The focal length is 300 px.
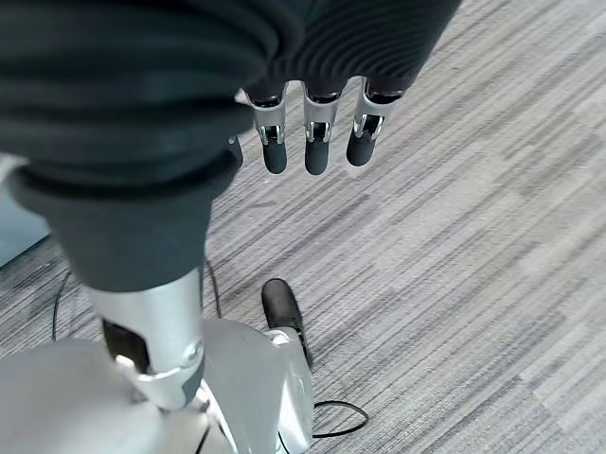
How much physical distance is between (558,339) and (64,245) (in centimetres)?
72.3

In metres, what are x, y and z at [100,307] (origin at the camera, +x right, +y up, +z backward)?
(-0.047, -0.017, -0.075)

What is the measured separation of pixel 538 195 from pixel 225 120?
2.335 ft

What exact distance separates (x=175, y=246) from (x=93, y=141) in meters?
0.029

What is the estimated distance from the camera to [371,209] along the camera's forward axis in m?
0.595

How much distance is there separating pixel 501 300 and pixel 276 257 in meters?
0.423

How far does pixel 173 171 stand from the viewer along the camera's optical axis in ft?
0.202

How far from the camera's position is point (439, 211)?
584mm

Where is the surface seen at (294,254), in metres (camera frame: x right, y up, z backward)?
(0.014, -0.027, -0.592)

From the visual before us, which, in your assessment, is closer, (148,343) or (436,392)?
(148,343)

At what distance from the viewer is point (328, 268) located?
58.2 centimetres

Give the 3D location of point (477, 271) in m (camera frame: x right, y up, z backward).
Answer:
(0.354, -0.057, -0.560)

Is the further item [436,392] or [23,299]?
[23,299]

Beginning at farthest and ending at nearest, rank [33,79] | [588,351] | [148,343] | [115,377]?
1. [588,351]
2. [115,377]
3. [148,343]
4. [33,79]

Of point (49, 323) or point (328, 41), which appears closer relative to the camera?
point (328, 41)

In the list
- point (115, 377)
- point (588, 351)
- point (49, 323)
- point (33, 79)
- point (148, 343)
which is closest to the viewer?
point (33, 79)

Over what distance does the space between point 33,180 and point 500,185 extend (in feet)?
2.316

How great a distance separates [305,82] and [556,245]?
663mm

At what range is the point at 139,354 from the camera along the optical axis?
3.27 inches

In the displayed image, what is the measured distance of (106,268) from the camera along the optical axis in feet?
0.220

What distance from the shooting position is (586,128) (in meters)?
0.587

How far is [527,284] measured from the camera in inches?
21.59

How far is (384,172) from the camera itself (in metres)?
0.606
